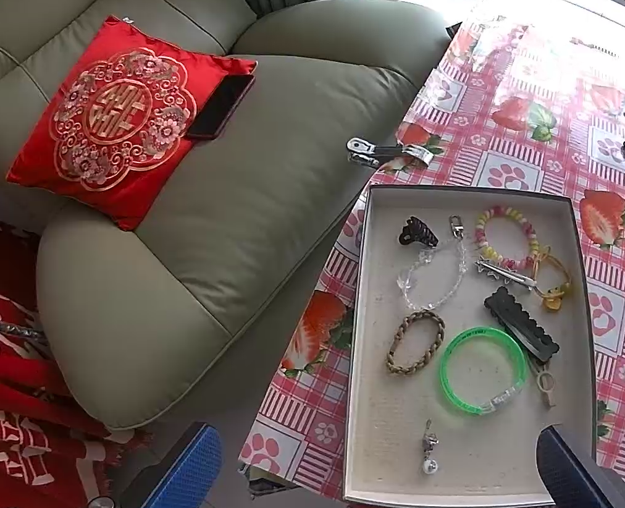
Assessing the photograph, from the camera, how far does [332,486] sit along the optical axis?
11.20 inches

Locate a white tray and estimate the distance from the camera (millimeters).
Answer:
[578,264], 296 millimeters

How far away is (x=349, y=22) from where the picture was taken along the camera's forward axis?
705mm

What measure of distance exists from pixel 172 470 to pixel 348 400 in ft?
0.739

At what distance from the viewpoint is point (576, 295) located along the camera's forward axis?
29.3cm

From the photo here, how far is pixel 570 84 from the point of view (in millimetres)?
446

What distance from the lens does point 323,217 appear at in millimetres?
580

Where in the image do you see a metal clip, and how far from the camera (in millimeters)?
[387,151], 447 millimeters

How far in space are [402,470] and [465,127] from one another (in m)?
0.399

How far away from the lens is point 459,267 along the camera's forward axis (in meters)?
0.346

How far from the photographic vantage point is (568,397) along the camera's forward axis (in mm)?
265

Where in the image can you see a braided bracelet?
(415,342)

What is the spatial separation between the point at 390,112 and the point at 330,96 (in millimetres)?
108

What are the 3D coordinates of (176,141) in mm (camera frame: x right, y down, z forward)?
(-260, -218, 671)

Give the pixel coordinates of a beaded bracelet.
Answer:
(507, 236)

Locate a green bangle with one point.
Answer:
(482, 370)

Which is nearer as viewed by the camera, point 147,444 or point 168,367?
point 168,367

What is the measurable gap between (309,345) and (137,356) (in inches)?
11.88

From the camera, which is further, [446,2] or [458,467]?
[446,2]

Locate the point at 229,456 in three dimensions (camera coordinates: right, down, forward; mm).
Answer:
(-229, 497, 854)

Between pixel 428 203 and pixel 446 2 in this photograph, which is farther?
pixel 446 2

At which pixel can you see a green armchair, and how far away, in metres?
[188,191], 0.628 metres

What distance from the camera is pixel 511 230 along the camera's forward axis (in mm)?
350
